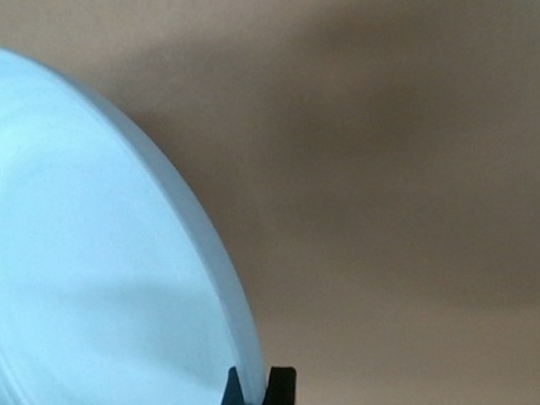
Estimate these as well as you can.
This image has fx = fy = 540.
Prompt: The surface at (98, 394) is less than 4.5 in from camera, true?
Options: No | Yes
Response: No

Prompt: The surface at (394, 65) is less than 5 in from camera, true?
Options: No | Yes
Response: No

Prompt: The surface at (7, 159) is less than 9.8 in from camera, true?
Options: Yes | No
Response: Yes

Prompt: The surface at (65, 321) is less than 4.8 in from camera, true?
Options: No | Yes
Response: No

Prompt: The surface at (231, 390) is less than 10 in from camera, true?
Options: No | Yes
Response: Yes

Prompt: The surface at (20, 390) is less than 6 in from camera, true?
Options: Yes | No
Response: No

